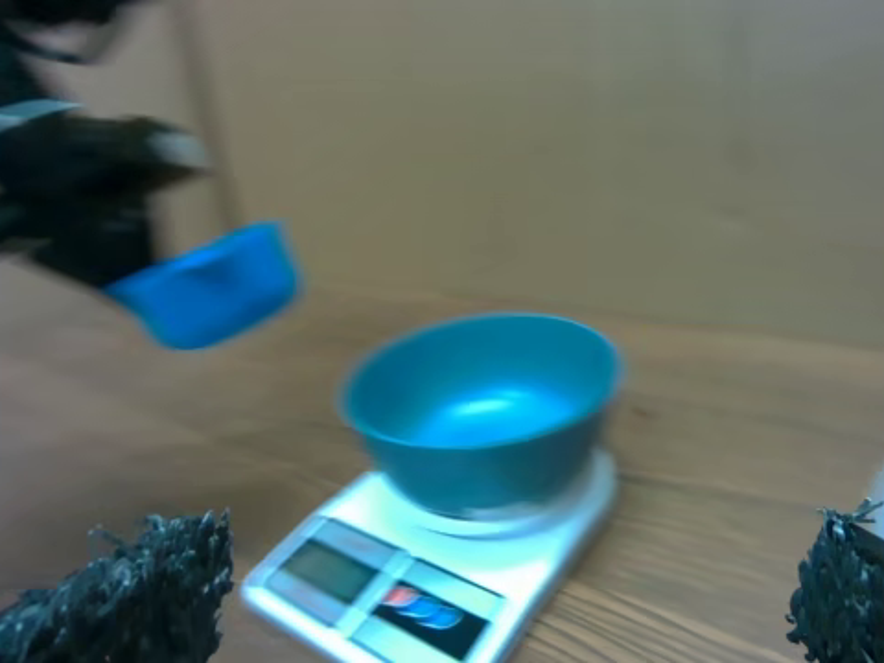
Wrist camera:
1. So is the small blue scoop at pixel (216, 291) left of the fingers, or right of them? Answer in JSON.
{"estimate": "left"}
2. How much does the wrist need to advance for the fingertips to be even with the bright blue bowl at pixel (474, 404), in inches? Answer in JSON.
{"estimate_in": 11.9}
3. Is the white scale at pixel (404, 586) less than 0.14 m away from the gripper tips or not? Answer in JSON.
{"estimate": false}
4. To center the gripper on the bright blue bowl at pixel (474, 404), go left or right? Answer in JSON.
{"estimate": "left"}
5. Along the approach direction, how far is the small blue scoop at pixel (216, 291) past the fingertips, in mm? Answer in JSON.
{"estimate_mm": 225}
